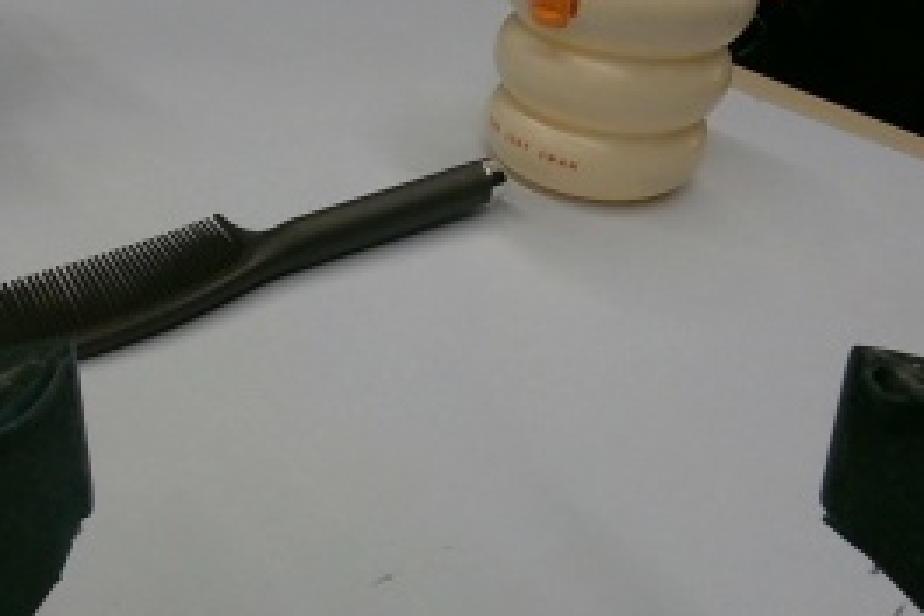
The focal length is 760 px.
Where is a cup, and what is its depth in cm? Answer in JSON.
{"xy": [621, 57], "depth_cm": 29.8}
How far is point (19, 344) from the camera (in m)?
0.23
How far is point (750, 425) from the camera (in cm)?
23.6
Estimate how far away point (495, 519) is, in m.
0.20
